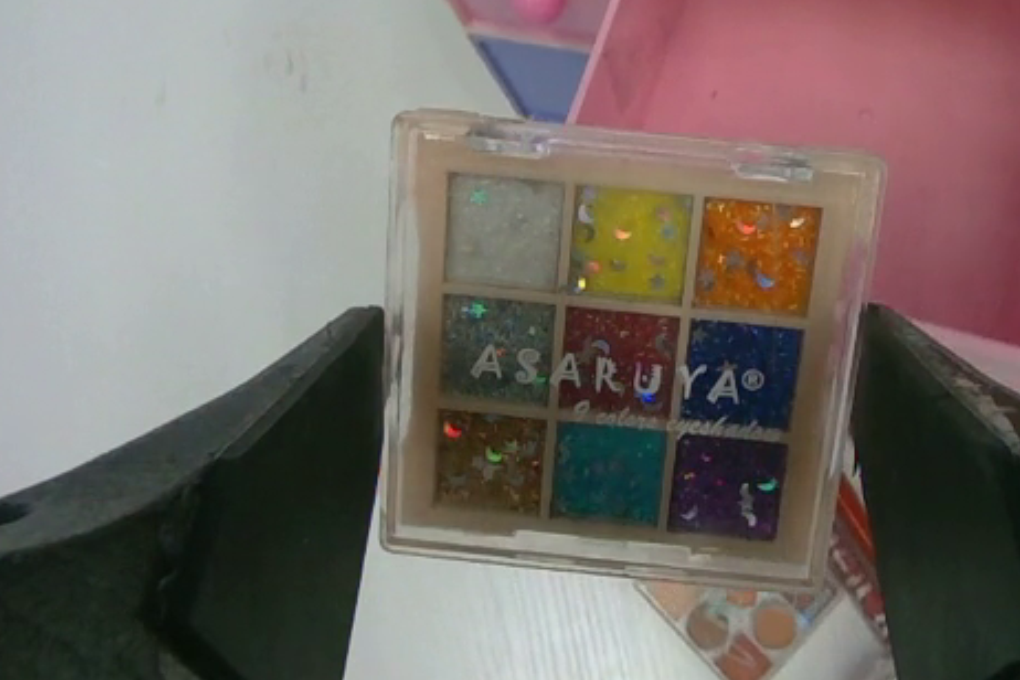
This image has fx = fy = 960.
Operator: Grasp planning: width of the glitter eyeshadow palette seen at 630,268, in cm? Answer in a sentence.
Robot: To grasp the glitter eyeshadow palette seen at 630,268, the gripper must open about 6.7 cm.
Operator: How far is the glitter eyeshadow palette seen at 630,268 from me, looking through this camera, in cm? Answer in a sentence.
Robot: The glitter eyeshadow palette seen at 630,268 has a depth from the camera of 13.6 cm.
